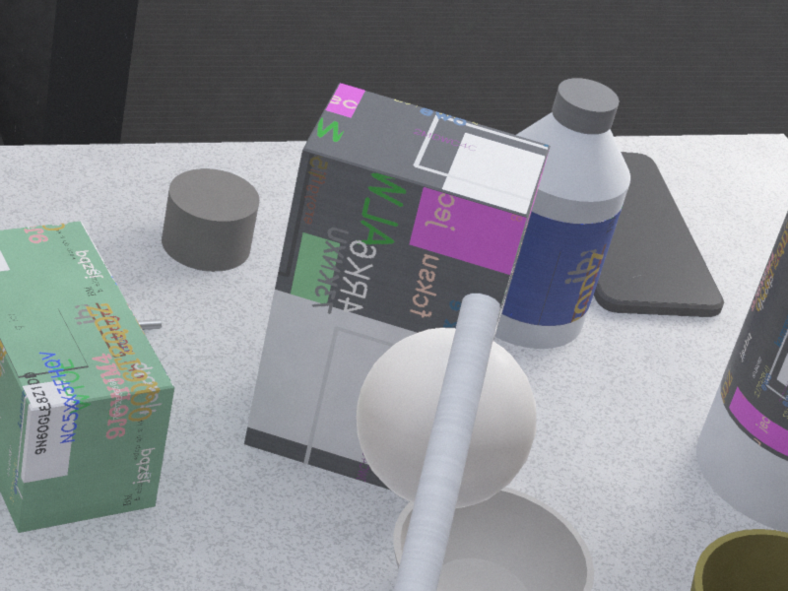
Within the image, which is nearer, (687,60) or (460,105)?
(460,105)

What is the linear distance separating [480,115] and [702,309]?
1.607m

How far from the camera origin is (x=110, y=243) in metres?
0.951

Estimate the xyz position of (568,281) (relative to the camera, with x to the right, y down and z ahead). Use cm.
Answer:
(8.7, -0.7, 92.7)

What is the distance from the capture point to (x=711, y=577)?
72.8 centimetres

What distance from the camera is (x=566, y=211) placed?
0.900 m

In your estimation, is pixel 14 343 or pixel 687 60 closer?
pixel 14 343

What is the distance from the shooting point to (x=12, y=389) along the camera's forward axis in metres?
0.758

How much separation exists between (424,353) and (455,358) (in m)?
0.018

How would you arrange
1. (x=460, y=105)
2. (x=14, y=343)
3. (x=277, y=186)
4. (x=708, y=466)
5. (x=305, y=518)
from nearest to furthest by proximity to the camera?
(x=14, y=343)
(x=305, y=518)
(x=708, y=466)
(x=277, y=186)
(x=460, y=105)

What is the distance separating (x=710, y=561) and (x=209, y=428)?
0.822 feet

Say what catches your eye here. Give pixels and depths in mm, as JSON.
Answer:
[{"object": "ball", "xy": [412, 411], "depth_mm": 561}, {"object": "bottle", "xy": [567, 219], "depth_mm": 903}]

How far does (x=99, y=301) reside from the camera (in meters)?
0.800

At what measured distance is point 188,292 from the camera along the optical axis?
3.058ft

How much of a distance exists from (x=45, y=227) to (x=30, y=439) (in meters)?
0.125

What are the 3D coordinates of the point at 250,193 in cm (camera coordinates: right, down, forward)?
(-7.3, -5.2, 95.5)

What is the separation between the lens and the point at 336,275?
785mm

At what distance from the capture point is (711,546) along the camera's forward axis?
28.28 inches
